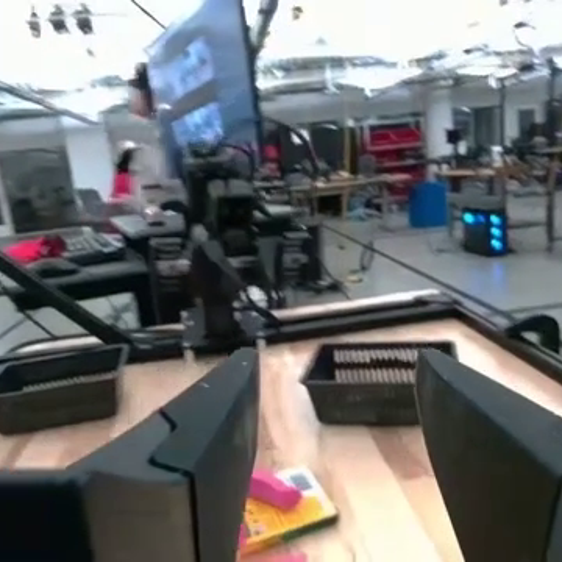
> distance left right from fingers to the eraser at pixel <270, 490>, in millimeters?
Left 27 mm.
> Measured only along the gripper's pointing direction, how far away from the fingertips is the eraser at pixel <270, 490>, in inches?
Roughly 8.3 in.
